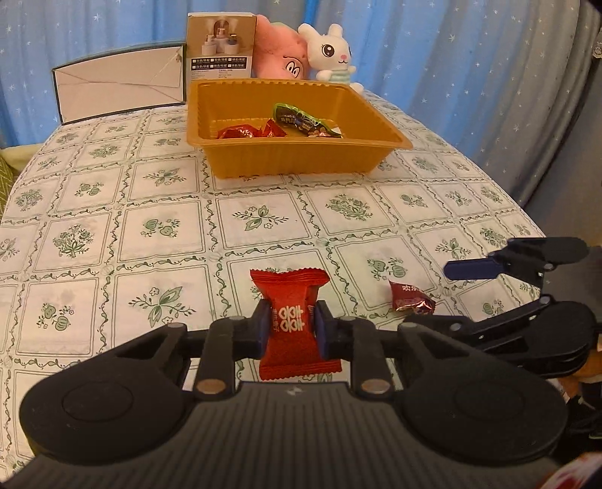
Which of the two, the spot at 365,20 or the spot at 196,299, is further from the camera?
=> The spot at 365,20, I'd say.
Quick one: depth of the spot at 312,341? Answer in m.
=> Estimated at 0.137 m.
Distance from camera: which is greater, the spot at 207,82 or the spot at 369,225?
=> The spot at 207,82 lies farther out.
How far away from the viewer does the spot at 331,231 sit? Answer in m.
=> 0.282 m or so.
